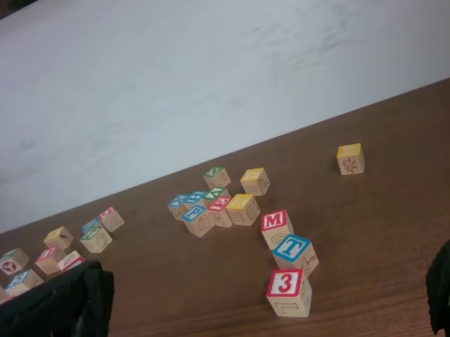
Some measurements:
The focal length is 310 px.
Toward the cube at (293, 253), the yellow block at (348, 150) must move in the image in this vertical direction: down.
Answer: to be horizontally centred in the photo, the yellow block at (348, 150) moves left.
